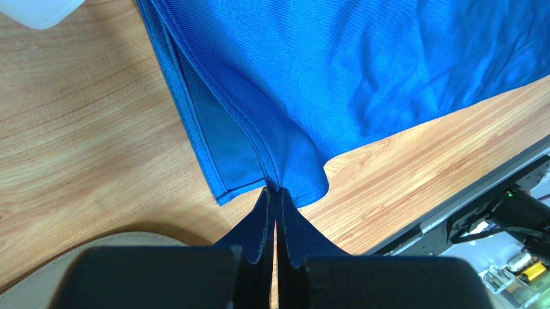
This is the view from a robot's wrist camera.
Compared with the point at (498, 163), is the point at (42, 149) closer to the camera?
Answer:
Yes.
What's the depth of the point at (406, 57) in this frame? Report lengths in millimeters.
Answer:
199 mm.
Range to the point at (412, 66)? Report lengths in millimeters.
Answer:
206 mm.
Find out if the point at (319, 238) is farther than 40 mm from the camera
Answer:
Yes.
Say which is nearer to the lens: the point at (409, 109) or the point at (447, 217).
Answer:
The point at (409, 109).
